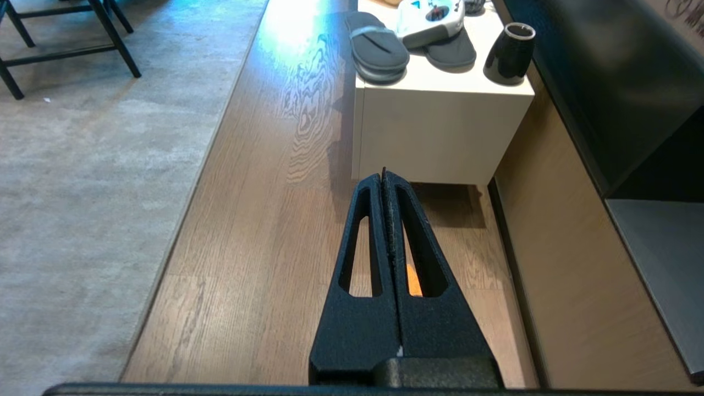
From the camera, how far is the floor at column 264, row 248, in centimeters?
94.9 centimeters.
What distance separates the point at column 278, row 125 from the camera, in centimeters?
125.2 centimeters.
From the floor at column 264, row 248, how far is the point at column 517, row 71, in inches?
29.4 inches.
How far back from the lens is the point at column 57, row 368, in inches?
29.4 inches.
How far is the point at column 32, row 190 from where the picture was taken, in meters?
1.036 meters.
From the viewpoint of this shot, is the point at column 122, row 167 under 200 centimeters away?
Yes.
